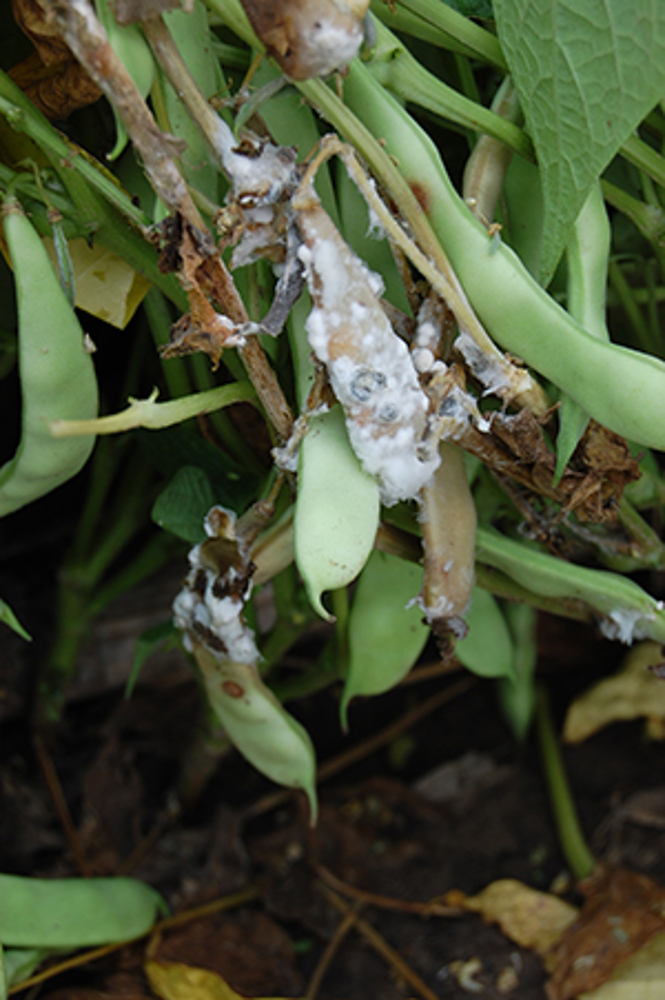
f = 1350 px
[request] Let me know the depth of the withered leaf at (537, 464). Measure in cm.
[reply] 23.8 centimeters
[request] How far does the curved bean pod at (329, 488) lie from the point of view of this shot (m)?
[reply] 0.218 meters
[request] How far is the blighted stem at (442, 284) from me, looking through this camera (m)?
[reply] 0.215 meters
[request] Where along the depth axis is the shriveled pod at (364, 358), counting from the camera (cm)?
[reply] 21.3 centimeters
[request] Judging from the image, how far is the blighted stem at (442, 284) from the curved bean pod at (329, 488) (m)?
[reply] 0.037 meters
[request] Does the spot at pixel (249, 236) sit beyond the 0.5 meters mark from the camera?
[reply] No
